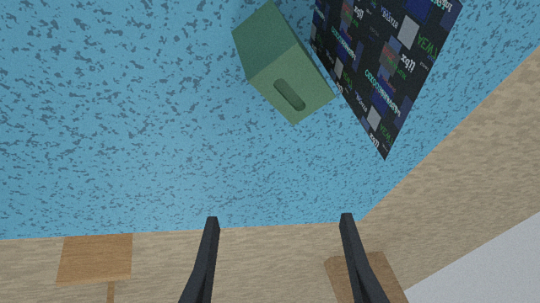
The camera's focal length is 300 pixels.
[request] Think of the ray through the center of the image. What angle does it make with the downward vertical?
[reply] ~51°
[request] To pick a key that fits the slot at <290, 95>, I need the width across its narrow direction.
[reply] ~9 millimeters
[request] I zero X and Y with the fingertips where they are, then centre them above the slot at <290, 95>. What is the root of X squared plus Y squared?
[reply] ~45 millimeters
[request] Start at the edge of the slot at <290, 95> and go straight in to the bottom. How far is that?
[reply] ~6 millimeters
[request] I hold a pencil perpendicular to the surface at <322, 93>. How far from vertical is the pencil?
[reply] ~0°
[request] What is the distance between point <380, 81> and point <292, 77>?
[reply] ~64 millimeters
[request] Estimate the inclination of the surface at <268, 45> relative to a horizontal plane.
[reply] ~90°
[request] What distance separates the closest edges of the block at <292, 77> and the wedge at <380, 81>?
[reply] ~5 millimeters
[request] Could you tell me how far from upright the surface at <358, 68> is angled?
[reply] ~0°
